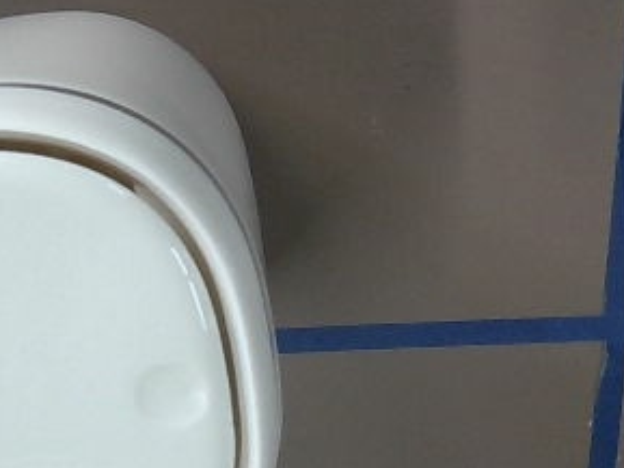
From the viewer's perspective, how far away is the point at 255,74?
1.041 feet

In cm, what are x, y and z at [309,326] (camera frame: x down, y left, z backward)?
(3.3, 0.1, -35.4)

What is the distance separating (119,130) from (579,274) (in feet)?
0.687

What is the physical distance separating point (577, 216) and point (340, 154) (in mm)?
82

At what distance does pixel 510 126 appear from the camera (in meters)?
0.330

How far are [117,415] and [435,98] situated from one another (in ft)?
0.543

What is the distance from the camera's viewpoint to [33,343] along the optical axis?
0.196 m

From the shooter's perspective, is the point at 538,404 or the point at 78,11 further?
the point at 538,404

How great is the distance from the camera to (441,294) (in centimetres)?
35.2

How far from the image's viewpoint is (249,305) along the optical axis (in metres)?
0.206

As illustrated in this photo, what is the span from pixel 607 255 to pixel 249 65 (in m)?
0.138

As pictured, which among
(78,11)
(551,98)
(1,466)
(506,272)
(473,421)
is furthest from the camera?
(473,421)

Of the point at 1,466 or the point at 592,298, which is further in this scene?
the point at 592,298

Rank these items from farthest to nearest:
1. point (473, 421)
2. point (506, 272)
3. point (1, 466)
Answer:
1. point (473, 421)
2. point (506, 272)
3. point (1, 466)

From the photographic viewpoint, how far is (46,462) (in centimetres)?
20.8

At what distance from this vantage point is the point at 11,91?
0.188 m

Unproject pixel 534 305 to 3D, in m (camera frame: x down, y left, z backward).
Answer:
(0.025, -0.076, -0.356)

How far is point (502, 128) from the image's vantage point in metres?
0.331

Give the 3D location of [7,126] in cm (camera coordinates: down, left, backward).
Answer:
(-2.0, 5.7, -18.2)

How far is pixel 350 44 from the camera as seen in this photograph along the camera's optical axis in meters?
0.316

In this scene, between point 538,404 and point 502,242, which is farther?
point 538,404

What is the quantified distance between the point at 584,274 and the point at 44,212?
0.723 ft
